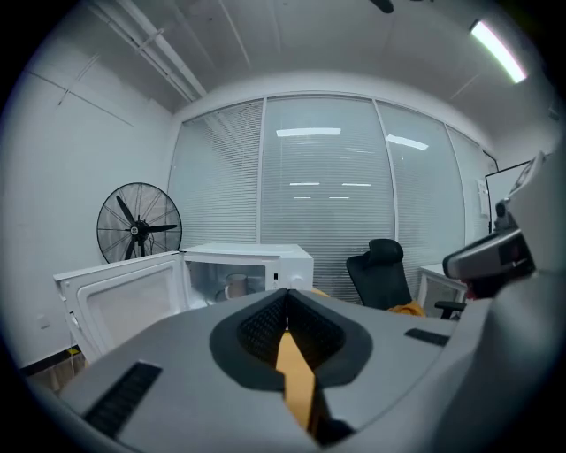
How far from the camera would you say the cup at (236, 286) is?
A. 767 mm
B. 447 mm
B
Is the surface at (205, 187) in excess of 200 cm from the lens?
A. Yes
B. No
B
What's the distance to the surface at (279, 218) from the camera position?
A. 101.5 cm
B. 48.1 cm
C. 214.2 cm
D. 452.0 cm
A
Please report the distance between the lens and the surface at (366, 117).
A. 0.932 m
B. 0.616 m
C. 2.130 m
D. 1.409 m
A
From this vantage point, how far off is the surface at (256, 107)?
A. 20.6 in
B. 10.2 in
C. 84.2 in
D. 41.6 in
D
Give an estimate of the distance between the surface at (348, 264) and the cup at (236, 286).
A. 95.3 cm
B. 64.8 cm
B
